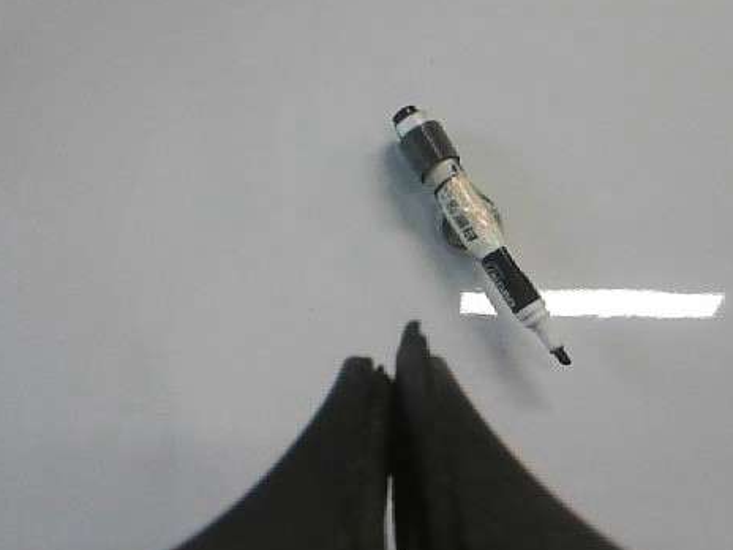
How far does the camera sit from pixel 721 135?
36.8cm

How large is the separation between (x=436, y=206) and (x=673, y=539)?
184 millimetres

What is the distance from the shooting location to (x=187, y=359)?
36.9 cm

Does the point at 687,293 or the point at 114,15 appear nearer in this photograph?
the point at 687,293

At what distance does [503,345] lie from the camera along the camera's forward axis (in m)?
0.364

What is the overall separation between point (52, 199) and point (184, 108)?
76 millimetres

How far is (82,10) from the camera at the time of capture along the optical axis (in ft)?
1.270

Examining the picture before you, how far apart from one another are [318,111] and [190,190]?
7.3 cm

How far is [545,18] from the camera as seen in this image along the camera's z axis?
1.239ft

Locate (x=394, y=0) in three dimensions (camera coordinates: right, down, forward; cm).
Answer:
(1.4, -13.7, 38.2)

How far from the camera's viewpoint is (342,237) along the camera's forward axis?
1.221 feet

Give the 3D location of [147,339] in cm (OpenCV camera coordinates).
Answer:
(-10.2, 3.0, 37.0)

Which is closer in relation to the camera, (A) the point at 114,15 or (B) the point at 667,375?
(B) the point at 667,375

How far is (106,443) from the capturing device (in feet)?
1.200

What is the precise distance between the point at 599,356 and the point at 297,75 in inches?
7.82

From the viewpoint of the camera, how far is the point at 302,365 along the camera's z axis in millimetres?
367

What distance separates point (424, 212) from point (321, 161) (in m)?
0.056

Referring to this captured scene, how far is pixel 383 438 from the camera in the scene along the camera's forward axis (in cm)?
10.8

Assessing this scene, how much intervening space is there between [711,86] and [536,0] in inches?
3.76

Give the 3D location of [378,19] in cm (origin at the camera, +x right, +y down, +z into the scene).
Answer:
(0.6, -12.7, 38.1)
